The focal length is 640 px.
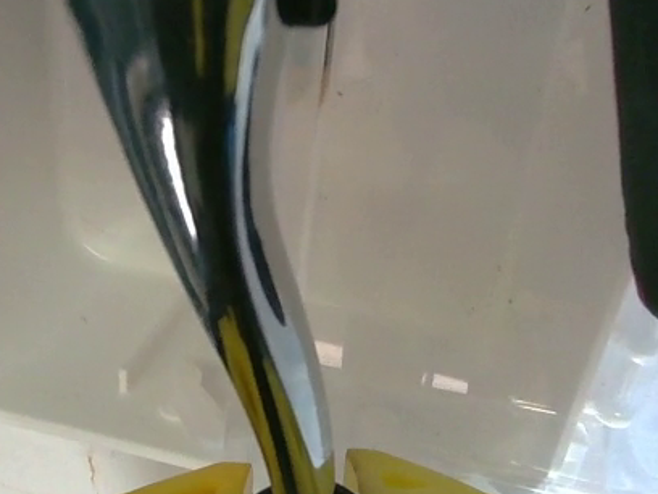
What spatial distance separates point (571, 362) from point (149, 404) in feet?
0.395

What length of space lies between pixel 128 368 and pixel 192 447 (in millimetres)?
30

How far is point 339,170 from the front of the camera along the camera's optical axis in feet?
0.574

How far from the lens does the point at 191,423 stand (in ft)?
0.472

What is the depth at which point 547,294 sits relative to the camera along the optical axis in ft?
0.589

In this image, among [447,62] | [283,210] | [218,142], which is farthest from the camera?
[283,210]

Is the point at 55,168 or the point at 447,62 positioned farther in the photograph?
the point at 55,168

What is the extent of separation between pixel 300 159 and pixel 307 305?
4.6 centimetres

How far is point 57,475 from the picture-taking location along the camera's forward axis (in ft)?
0.830

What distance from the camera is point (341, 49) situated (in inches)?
6.37

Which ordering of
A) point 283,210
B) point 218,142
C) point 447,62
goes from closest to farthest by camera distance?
point 218,142, point 447,62, point 283,210

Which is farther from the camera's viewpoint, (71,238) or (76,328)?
(71,238)

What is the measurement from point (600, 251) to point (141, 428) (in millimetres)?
125

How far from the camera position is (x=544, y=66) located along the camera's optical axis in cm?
15.6

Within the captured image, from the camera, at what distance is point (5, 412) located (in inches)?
5.61

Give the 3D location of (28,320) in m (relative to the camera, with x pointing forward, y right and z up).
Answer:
(0.170, -0.084, -0.020)

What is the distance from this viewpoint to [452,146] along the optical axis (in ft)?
0.548

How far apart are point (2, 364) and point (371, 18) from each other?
126 millimetres

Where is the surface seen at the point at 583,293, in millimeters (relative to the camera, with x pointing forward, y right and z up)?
(178, 69, -13)

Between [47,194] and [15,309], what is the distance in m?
0.037

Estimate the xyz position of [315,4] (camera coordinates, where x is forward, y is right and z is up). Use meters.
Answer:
(0.156, -0.004, 0.060)

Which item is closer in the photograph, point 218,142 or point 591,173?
point 218,142

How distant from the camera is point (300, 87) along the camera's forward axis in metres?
0.167
